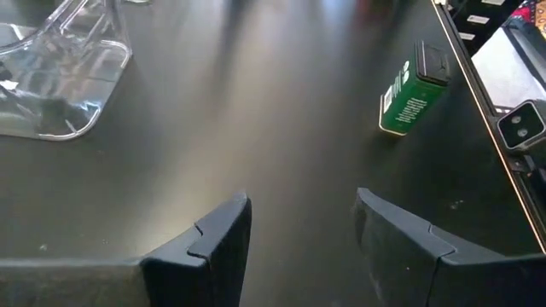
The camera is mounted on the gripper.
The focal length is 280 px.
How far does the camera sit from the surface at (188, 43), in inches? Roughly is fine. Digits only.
14
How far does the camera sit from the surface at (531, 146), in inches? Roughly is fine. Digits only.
11
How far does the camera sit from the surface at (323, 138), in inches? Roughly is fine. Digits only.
12
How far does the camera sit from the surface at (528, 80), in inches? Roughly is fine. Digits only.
70
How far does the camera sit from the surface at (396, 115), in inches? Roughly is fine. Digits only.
12
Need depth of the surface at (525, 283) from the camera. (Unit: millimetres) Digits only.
40
